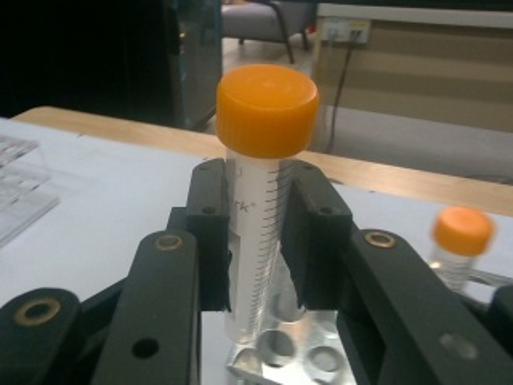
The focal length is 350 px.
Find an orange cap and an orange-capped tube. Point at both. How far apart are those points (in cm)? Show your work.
Orange cap: pixel (268, 95), depth ≈ 6.6 cm
Orange-capped tube: pixel (464, 226), depth ≈ 13.9 cm
Difference in the image plane ≈ 9.3 cm
Depth difference = 13.9 − 6.6 = 7.3 cm
Distance = √(difference in the image plane² + depth difference²) = √(9.3² + 7.3²) = 11.8 cm
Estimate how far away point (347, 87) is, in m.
1.422
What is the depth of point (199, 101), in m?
1.851
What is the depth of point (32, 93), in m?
1.304
